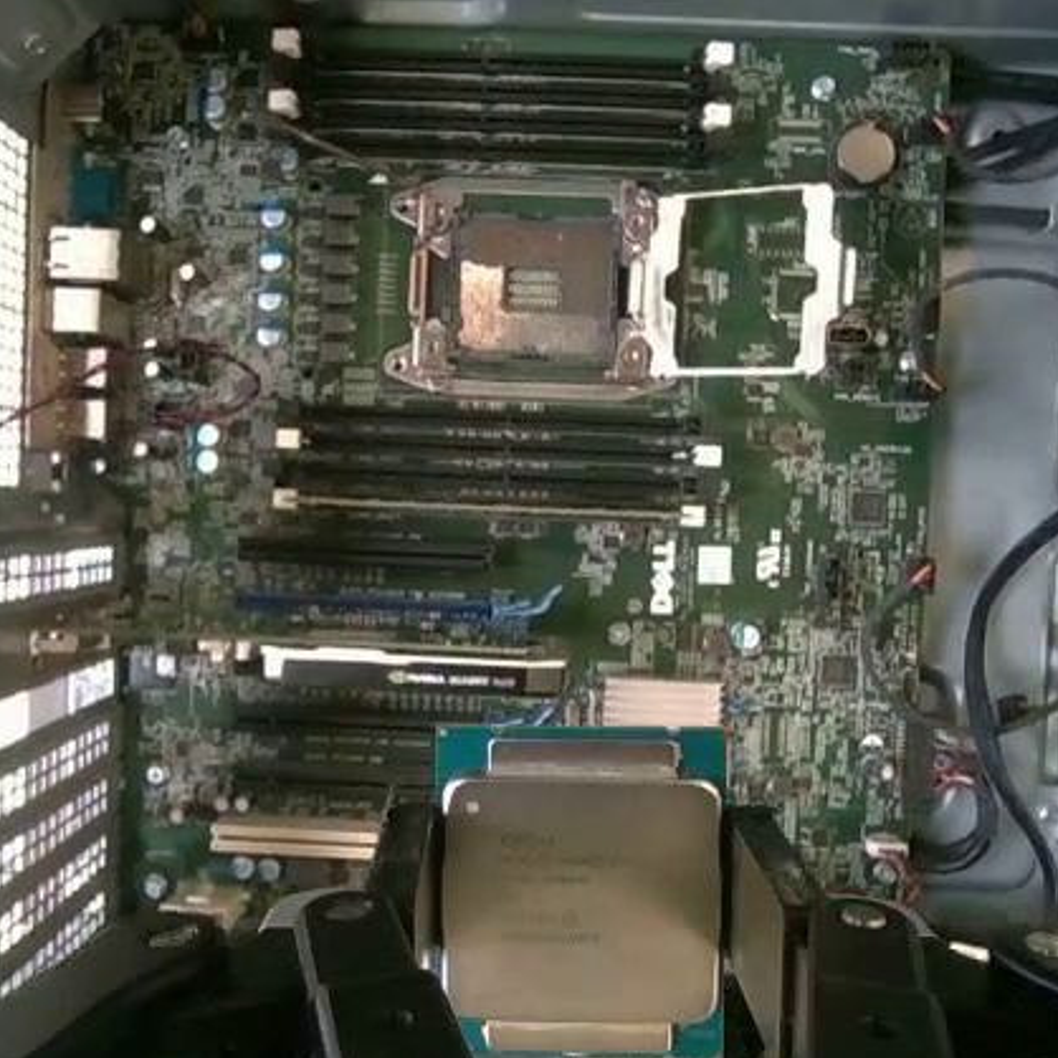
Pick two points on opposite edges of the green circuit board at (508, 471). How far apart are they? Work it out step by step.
True span: about 28.7 cm
Opposite edges: (125, 468), (927, 476)
Span in pixels = sqrt((927 - 125)^2 + (476 - 468)^2) = 802 px
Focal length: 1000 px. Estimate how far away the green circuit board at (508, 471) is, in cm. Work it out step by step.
Depth = focal length * true span / span in pixels = 1000 * 28.7 / 802 = 35.8 cm
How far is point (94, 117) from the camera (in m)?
0.332
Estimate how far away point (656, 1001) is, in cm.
15.5
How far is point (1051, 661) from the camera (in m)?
0.374
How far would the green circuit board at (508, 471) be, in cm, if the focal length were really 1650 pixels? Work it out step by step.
Depth = focal length * true span / span in pixels = 1650 * 28.7 / 802 = 59.0 cm
